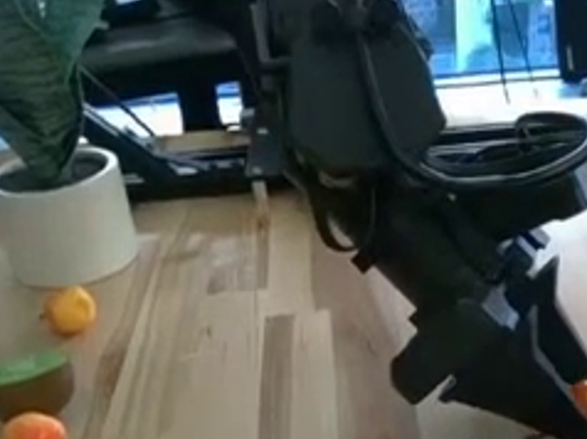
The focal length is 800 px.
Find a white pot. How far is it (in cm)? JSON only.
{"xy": [65, 228], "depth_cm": 57.2}
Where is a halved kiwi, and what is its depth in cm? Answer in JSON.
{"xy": [20, 385], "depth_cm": 42.9}
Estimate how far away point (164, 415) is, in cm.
45.6
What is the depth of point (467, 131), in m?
0.78
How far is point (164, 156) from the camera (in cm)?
72.2
